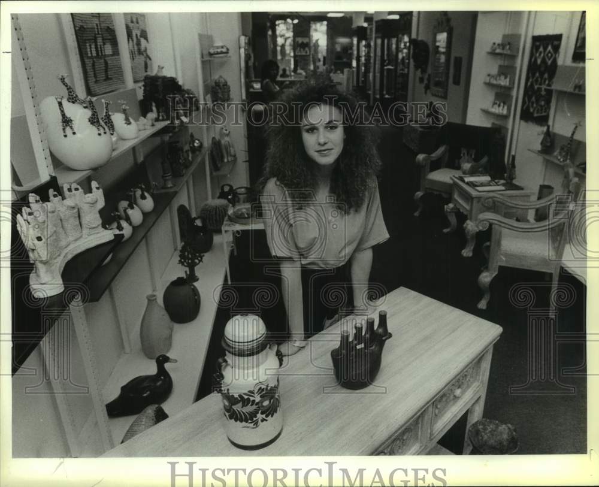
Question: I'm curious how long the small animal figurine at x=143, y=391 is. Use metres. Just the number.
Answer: 0.29

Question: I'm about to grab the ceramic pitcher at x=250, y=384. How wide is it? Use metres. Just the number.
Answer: 0.15

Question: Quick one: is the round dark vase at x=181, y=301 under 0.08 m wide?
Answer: no

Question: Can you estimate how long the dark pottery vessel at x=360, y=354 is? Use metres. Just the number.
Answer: 0.26

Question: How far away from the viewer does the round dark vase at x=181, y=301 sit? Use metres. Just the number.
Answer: 2.18

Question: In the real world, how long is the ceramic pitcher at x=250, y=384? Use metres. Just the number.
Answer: 0.36

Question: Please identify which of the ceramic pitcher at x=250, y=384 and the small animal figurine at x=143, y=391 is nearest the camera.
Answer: ceramic pitcher

